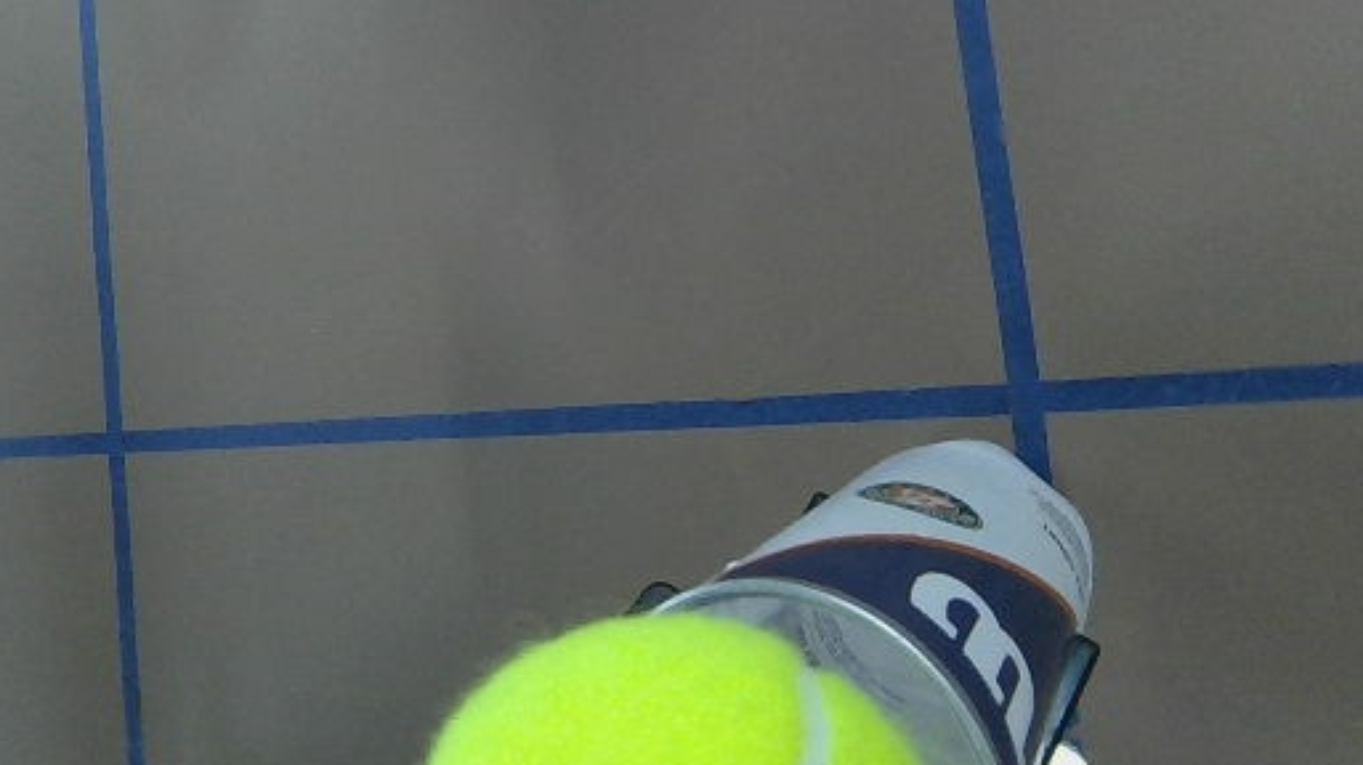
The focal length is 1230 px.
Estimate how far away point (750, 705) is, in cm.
13.6
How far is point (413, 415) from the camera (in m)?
0.497
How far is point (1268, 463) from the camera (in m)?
0.360
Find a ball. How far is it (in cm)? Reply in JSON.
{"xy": [638, 742], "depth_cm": 13.1}
